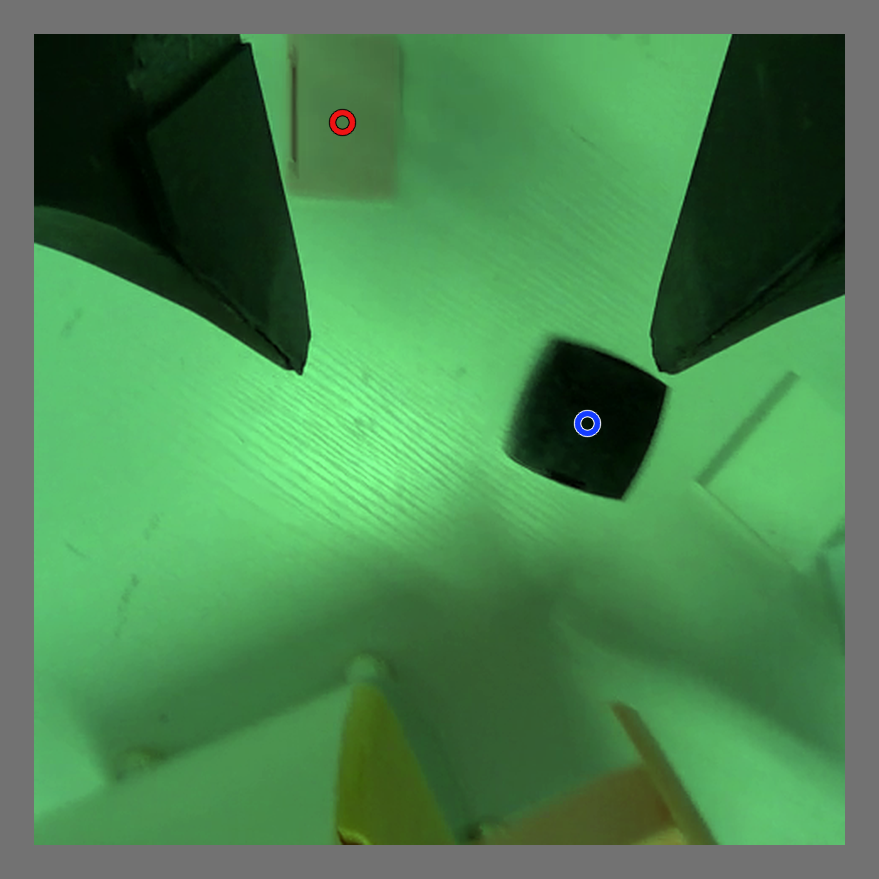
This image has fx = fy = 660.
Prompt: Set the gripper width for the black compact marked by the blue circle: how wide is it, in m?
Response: 0.069

